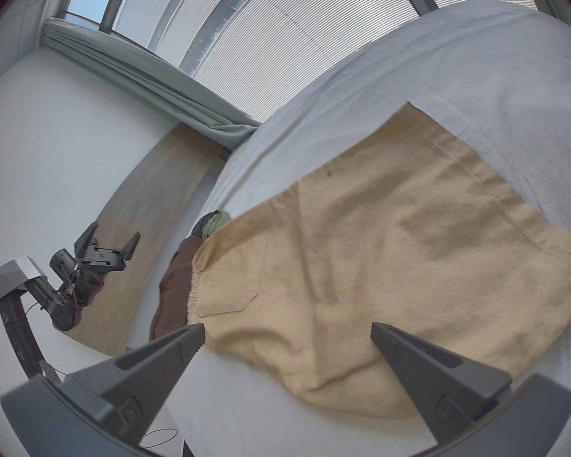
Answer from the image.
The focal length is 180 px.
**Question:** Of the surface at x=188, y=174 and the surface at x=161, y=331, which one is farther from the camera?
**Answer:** The surface at x=188, y=174.

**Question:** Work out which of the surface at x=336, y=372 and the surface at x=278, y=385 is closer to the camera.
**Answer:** The surface at x=336, y=372.

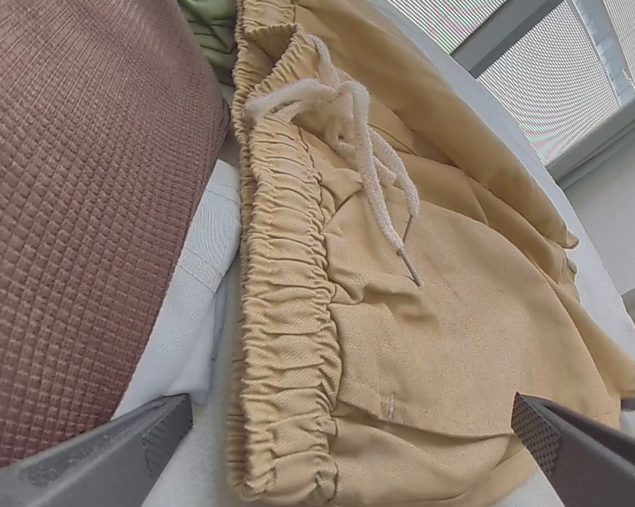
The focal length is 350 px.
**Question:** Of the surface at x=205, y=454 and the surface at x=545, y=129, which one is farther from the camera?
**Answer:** The surface at x=545, y=129.

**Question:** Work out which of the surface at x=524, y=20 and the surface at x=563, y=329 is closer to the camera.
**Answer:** The surface at x=563, y=329.

